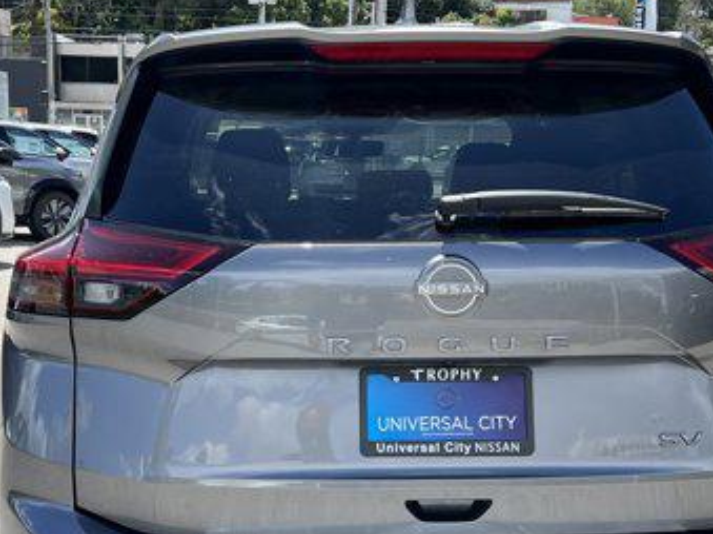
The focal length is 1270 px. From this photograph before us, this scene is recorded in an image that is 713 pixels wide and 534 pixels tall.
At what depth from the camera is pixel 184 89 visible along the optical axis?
9.81 feet

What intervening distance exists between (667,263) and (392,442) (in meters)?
0.72

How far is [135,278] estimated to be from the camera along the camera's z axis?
8.99ft

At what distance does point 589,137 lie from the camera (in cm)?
295

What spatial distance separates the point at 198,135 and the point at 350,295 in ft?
1.80

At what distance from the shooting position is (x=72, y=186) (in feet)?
59.4

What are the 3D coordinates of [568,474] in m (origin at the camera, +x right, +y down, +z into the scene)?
(0.46, 0.44, 2.70)

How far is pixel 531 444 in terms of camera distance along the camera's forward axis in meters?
2.71

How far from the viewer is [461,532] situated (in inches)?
105

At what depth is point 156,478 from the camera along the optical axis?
105 inches

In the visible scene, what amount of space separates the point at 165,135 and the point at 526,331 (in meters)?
0.94

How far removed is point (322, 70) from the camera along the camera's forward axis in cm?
294

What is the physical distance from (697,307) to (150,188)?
1.24 m

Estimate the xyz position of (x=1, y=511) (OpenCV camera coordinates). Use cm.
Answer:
(-82, 57, 291)

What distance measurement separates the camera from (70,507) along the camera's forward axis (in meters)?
2.75

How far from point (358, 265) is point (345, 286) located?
5 centimetres

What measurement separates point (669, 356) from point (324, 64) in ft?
3.33

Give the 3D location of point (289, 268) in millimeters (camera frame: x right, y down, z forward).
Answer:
(-143, 3, 2693)
